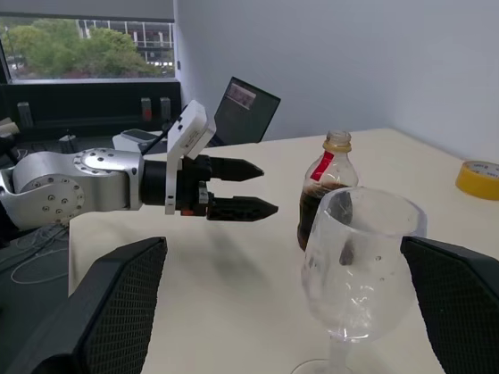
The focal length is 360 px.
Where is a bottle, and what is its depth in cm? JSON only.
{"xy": [330, 173], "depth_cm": 38.5}
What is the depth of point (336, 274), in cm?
18.9
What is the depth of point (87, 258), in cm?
39.9
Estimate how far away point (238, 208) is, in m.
0.366
